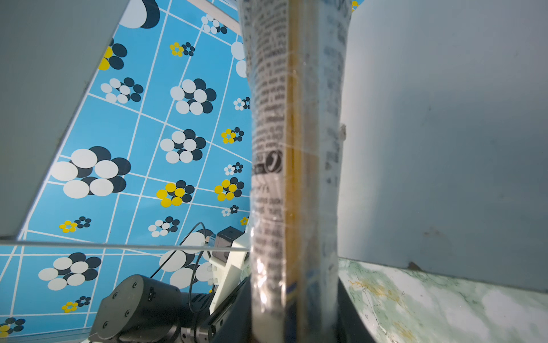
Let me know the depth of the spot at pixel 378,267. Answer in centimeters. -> approximately 26.4 centimetres
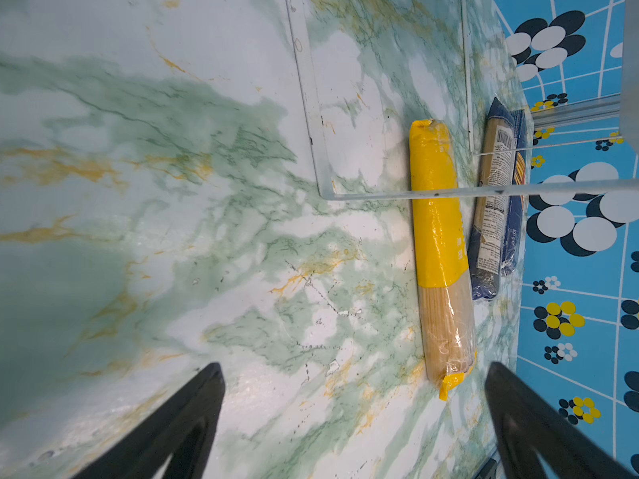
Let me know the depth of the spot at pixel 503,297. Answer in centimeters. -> approximately 49.8 centimetres
